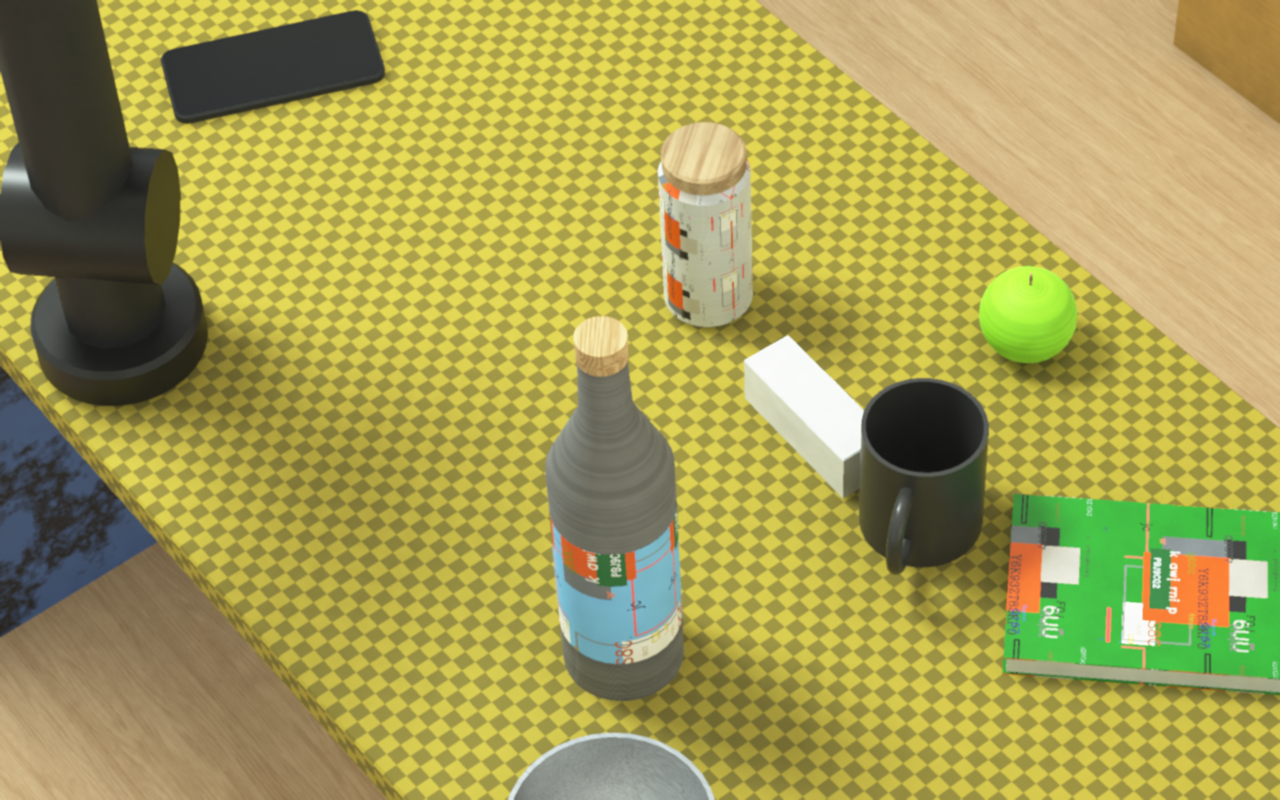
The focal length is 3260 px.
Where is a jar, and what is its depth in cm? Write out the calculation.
Location: (706, 224)
Opposite edges: (661, 225), (750, 223)
Apparent span = sqrt((750 - 661)**2 + (225 - 223)**2) = 89 px
Physical span ~ 5.9 cm
Depth = focal length * physical span / apparent span = 3260 * 5.9 / 89 = 216.1 cm
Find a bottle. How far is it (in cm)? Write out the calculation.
Location: (614, 530)
Opposite edges: (549, 511), (676, 505)
Apparent span = sqrt((676 - 549)**2 + (511 - 505)**2) = 127 px
Physical span ~ 7.4 cm
Depth = focal length * physical span / apparent span = 3260 * 7.4 / 127 = 190.0 cm
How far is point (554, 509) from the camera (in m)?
1.906
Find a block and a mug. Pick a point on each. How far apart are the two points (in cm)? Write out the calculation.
Block: pixel (807, 411), depth ~ 211.3 cm
Mug: pixel (916, 501), depth ~ 202.8 cm
Difference across the image ~ 8.4 cm
Depth difference = 211.3 - 202.8 = 8.5 cm
Total distance = sqrt(difference across the image**2 + depth difference**2) = sqrt(8.4**2 + 8.5**2) = 12.0 cm
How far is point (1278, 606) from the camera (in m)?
2.027
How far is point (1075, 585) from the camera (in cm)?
204.4
